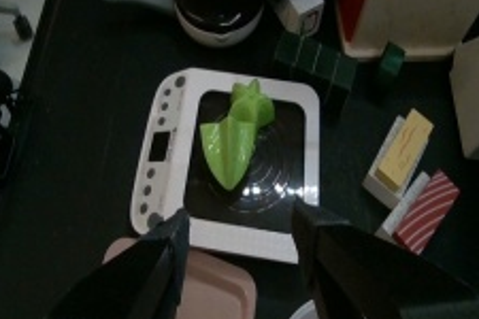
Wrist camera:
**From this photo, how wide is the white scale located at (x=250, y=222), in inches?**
about 7.2in

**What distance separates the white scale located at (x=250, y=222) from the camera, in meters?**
about 0.315m

